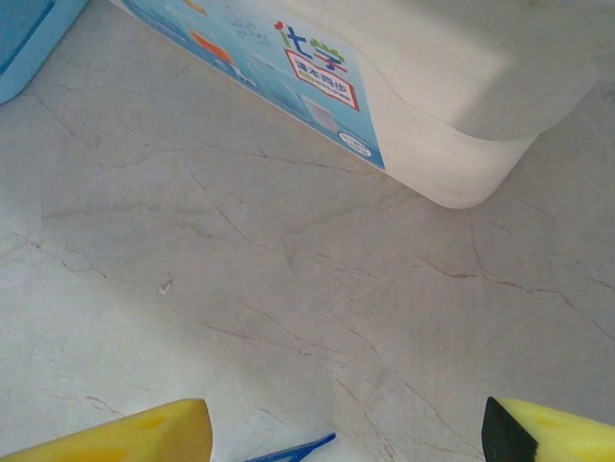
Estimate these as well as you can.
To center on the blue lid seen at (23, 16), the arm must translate left.
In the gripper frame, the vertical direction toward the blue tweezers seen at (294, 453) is down.
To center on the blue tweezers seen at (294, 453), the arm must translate left.
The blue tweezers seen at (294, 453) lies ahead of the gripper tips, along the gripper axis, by 75 mm.
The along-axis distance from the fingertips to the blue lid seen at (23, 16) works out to 253 mm.
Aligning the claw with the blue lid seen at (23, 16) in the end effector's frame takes 213 mm to the left and 94 mm up.
